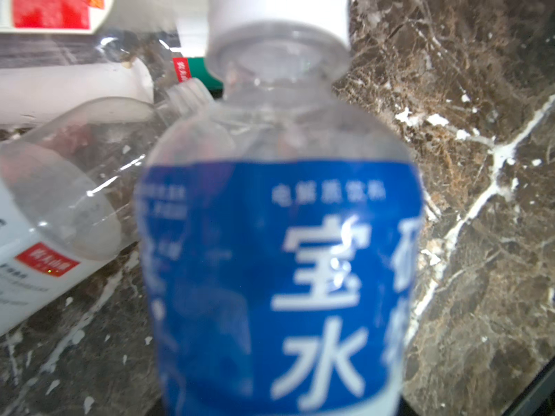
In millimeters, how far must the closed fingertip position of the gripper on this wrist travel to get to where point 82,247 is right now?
89

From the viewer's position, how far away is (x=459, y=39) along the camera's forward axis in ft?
0.576

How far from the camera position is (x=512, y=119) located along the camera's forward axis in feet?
0.558

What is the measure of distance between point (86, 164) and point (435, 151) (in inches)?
8.11

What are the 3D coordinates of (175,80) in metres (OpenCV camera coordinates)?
(-0.057, -0.067, 0.130)

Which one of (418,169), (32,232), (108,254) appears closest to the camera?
(32,232)

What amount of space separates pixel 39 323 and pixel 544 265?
0.329 metres

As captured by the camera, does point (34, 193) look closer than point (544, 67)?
Yes

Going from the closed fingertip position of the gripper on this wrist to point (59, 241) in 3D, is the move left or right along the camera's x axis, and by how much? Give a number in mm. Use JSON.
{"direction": "left", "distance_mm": 87}

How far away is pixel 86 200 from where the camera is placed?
0.323ft

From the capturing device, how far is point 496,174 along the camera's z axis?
0.165 m

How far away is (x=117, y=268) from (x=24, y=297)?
0.051 m

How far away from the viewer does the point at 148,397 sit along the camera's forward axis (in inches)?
5.62

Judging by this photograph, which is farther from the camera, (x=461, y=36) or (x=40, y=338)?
(x=461, y=36)

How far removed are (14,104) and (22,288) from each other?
0.324ft

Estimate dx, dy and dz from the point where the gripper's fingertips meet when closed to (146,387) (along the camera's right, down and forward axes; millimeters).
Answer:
(-78, 52, 48)

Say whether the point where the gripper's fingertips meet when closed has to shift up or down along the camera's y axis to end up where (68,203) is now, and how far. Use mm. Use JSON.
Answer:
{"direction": "up", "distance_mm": 50}

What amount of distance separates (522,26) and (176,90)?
0.265m

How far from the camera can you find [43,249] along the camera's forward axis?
9.3 centimetres

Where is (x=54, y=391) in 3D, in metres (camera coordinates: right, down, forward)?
(-0.131, 0.101, 0.141)

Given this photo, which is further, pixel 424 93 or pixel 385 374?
pixel 424 93

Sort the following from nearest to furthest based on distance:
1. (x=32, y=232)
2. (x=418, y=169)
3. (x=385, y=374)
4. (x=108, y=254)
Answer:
1. (x=32, y=232)
2. (x=108, y=254)
3. (x=385, y=374)
4. (x=418, y=169)

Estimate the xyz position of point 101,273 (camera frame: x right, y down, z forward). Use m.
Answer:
(-0.110, 0.038, 0.149)

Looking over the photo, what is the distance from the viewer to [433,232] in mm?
159

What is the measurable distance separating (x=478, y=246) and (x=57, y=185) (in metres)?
0.238

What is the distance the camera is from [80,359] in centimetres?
14.4

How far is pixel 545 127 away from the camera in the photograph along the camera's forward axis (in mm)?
170
